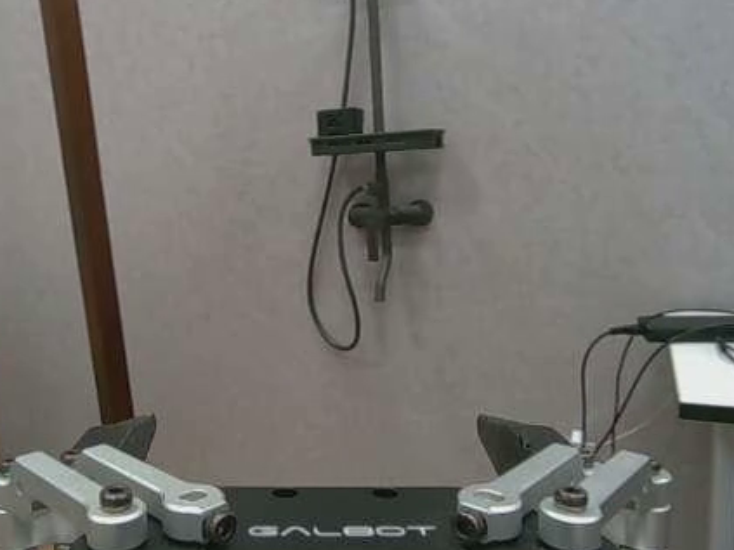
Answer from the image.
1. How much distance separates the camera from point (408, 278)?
Roughly 160 centimeters
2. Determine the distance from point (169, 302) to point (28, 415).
Roughly 79 centimeters
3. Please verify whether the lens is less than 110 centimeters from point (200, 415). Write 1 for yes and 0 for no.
0
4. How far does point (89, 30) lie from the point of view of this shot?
Roughly 173 centimeters
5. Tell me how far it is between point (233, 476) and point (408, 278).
Roughly 78 centimeters
